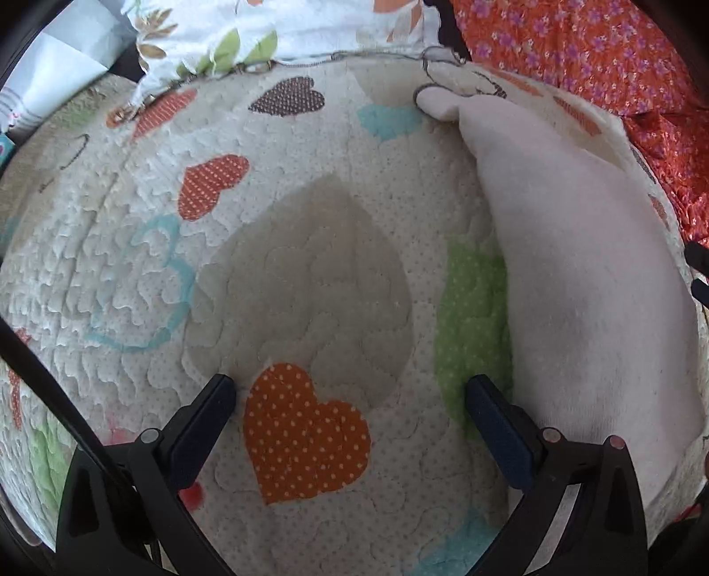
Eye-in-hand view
### What's the range from the camera to the quilted heart-print blanket at 309,275?
A) 21.2 cm
B) 12.9 cm
B

### Of the spot at pixel 341,83 and the small pale pink garment at 571,265, which has the smaller depth?
A) the spot at pixel 341,83
B) the small pale pink garment at 571,265
B

### What's the range from the camera to the spot at pixel 314,245?
A) 13.6 cm
B) 6.7 cm
A

### I want to know how far the spot at pixel 556,244 is from the camera.
A) 7.9 cm
B) 15.2 cm
A

### please estimate depth for the spot at pixel 395,212
A) 14.2 cm
B) 7.3 cm
C) 3.8 cm
D) 2.0 cm
A

### Tell me how far into the scene the spot at pixel 377,171 sits, measured from the camera.
A) 15.5 cm
B) 26.9 cm
C) 46.5 cm
A

### How far do you reckon the spot at pixel 395,212 is from the spot at pixel 377,171?
A) 1.8 cm
B) 3.5 cm
B

